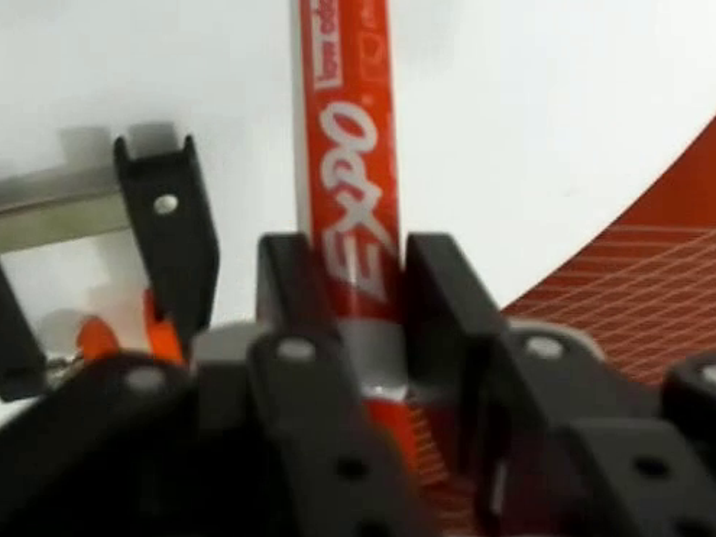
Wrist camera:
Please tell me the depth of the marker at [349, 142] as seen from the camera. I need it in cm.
17.1 centimetres
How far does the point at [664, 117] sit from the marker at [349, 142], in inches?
10.0 inches
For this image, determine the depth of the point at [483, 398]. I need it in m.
0.133 metres
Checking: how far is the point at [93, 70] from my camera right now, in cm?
33.8 centimetres
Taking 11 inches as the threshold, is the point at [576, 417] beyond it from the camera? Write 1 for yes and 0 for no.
0
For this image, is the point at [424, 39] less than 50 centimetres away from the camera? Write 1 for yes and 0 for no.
1
